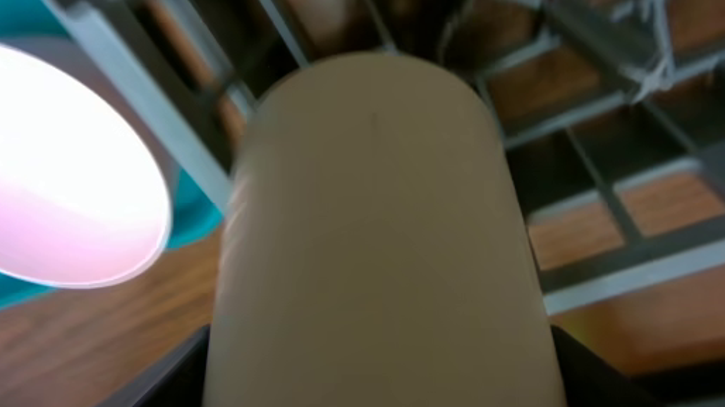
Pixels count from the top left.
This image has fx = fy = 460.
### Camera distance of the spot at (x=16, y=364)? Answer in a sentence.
The spot at (x=16, y=364) appears at a camera distance of 0.357 m.

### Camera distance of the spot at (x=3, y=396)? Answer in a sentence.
The spot at (x=3, y=396) appears at a camera distance of 0.384 m.

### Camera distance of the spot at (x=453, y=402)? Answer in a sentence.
The spot at (x=453, y=402) appears at a camera distance of 0.064 m.

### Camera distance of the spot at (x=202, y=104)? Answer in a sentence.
The spot at (x=202, y=104) appears at a camera distance of 0.118 m.

